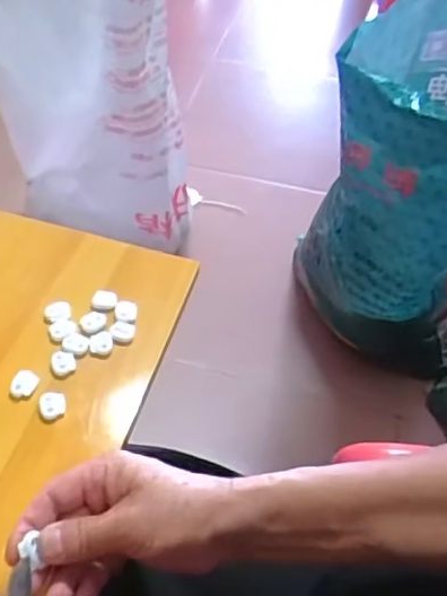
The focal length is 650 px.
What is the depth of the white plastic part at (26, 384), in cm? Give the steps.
Endpoints: (10, 384), (38, 384)
Actual size ≈ 2.3 cm
Size in the image = 38 − 10 = 28 px
Distance from the camera = focal length × actual size ÷ size in the image = 650 × 2.3 ÷ 28 = 53.4 cm
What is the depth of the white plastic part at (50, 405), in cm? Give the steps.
Endpoints: (52, 391), (52, 422)
Actual size ≈ 2.4 cm
Size in the image = 422 − 391 = 31 px
Distance from the camera = focal length × actual size ÷ size in the image = 650 × 2.4 ÷ 31 = 50.3 cm
